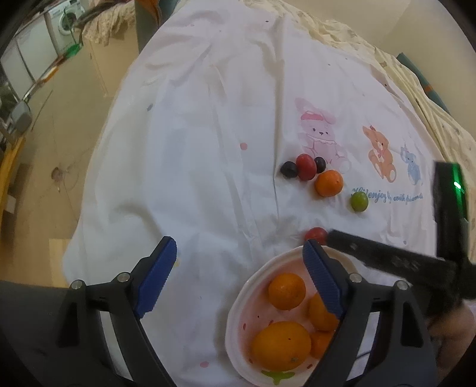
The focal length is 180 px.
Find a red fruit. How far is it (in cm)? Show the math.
Pixel: (305, 163)
Opposite edges: (303, 153), (309, 180)
Size in the image = √((309 − 303)² + (180 − 153)²) = 28 px
Actual size ≈ 3.8 cm
Depth = focal length × actual size / size in the image = 180 × 3.8 / 28 = 24.4 cm
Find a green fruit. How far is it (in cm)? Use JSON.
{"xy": [359, 200], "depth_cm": 24.6}
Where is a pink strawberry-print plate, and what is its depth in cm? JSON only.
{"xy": [252, 312], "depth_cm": 17.2}
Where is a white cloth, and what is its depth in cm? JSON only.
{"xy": [228, 93], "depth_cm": 26.4}
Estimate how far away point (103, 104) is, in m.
0.765
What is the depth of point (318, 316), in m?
0.159
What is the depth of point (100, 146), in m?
0.200
